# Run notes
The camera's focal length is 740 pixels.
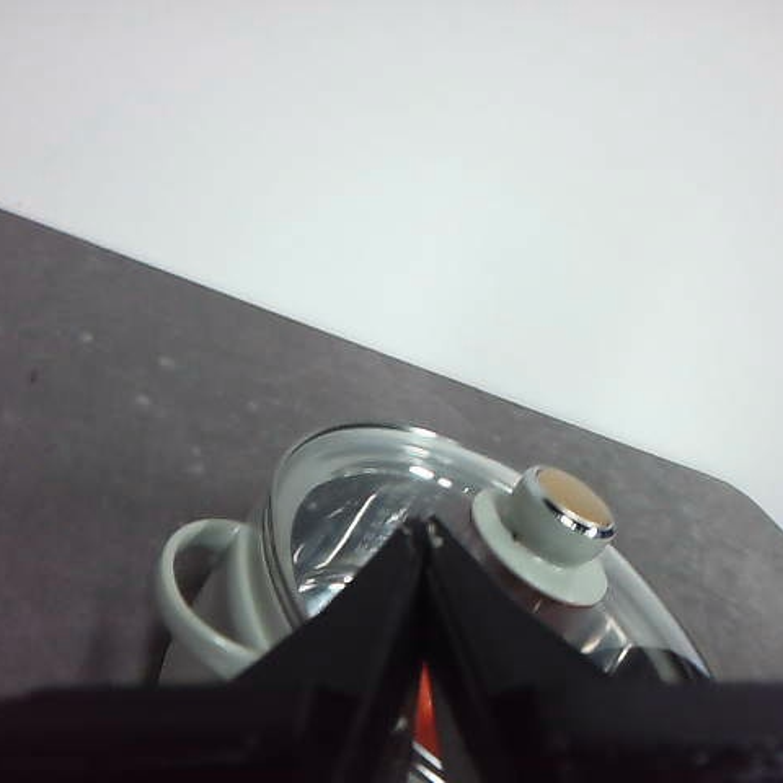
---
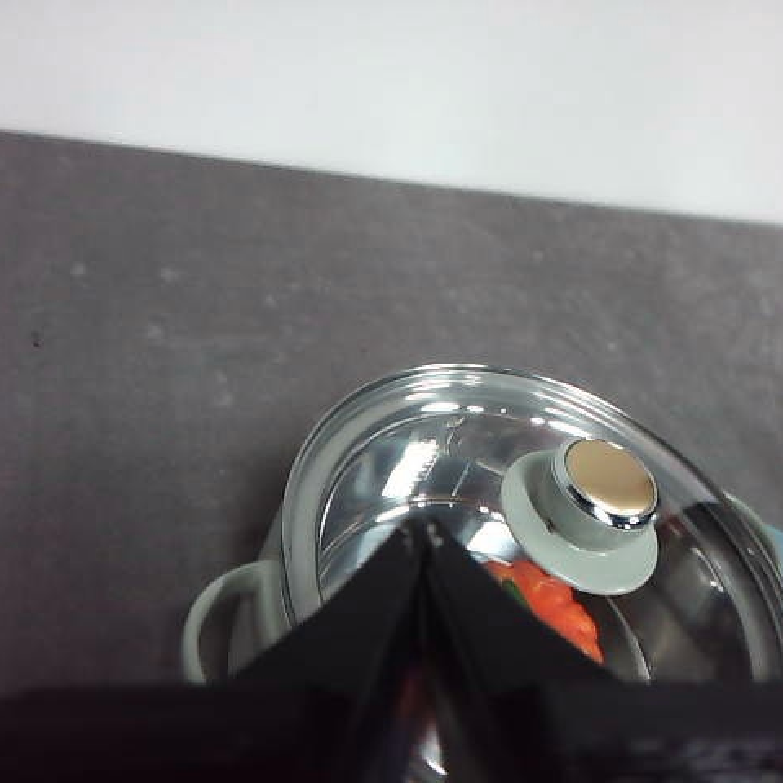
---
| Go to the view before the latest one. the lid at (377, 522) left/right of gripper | left |
